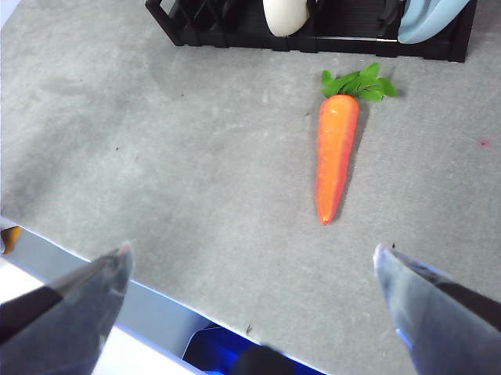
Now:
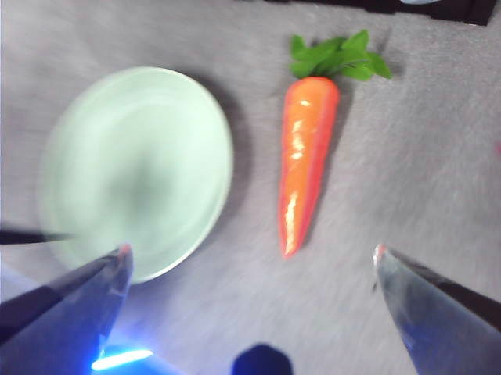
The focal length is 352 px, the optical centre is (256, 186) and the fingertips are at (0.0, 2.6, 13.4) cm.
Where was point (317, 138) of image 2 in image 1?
[344, 137]
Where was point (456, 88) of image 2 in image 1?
[446, 104]
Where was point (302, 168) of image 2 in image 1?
[333, 159]
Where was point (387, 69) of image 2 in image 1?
[394, 90]
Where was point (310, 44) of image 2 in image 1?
[335, 77]
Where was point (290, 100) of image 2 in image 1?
[323, 111]
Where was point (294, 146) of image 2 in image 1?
[327, 143]
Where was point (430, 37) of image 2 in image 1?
[424, 71]
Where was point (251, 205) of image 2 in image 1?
[292, 192]
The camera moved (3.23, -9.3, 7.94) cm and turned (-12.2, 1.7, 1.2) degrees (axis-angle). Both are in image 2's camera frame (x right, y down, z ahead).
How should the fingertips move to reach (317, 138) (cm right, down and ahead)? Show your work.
In image 1: (344, 137)
Lens distortion: small
With the camera's turn undone = (344, 137) rotated by (12.2, -1.7, -1.2) degrees = (336, 56)
Disparity in y = 56 − 138 = -82 px
Pixels from centre = 56 − 186 = -130 px
Depth = (focal length × move down − pixels from centre × move ahead) ÷ disparity = (352 × (-9.3) − (-130) × 7.94) ÷ (-82) = (-3273.6 − (-1032.2)) ÷ (-82) = -2241.4 ÷ (-82) = 27.3 cm
Right of the camera = (x − centre x) × depth ÷ focal length = (317 − 256) × 27.3 ÷ 352 = 4.7 cm
Down from the camera = (y − centre y) × depth ÷ focal length = (138 − 186) × 27.3 ÷ 352 = -3.7 cm
Offset = (right, down, depth) − fingertips = (4.7, -3.7, 27.3) − (0.0, 2.6, 13.4) = (4.7, -6.3, 13.9) cm
Is that point where the fingertips would close? no
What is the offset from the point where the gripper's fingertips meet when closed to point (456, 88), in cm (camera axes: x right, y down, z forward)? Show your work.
In image 1: (446, 104)
Lens distortion: small
With the camera's turn undone = (446, 104) rotated by (12.2, -1.7, -1.2) degrees = (444, 17)
Disparity in y = 17 − 88 = -71 px
Pixels from centre = 17 − 186 = -169 px
Depth = (focal length × move down − pixels from centre × move ahead) ÷ disparity = (352 × (-9.3) − (-169) × 7.94) ÷ (-71) = (-3273.6 − (-1341.86)) ÷ (-71) = -1931.74 ÷ (-71) = 27.2 cm
Right of the camera ≈ 15.3 cm
Down from the camera ≈ -7.5 cm
Offset = (right, down, depth) − fingertips = (15.3, -7.5, 27.2) − (0.0, 2.6, 13.4) = (15.3, -10.1, 13.8) cm
Is that point where the fingertips would close? no
